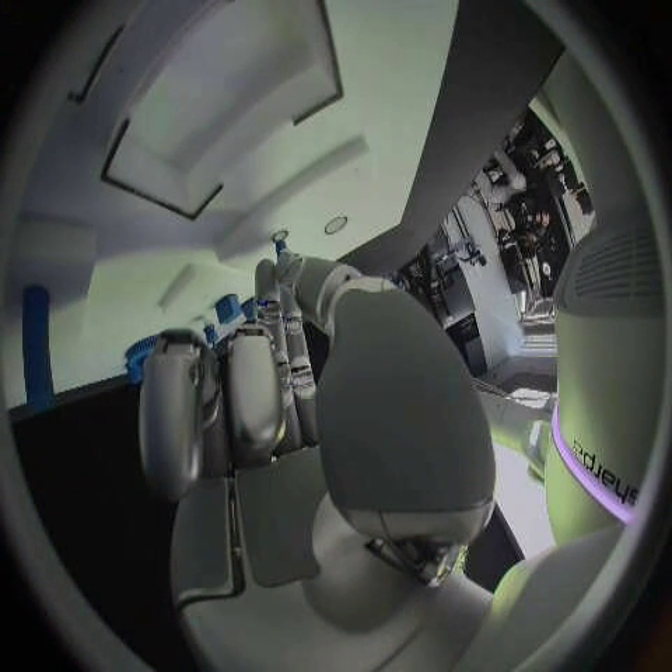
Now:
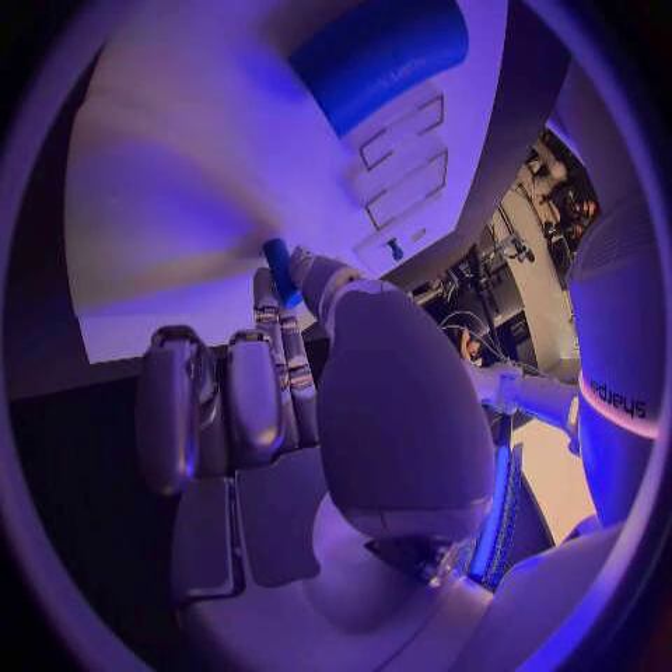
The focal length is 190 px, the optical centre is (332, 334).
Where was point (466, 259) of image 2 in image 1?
[418, 259]
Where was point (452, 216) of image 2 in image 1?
[395, 201]
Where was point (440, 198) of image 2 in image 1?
[365, 159]
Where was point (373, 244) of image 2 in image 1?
[244, 243]
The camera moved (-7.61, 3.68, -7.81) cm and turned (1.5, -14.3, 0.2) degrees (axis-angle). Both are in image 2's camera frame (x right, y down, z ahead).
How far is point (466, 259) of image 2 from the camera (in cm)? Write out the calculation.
Match in image 1: (418, 259)
Lens distortion: too large to triangulate
Depth ≈ 61.8 cm
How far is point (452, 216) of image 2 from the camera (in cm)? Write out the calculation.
Match in image 1: (395, 201)
Lens distortion: too large to triangulate
Depth ≈ 23.1 cm
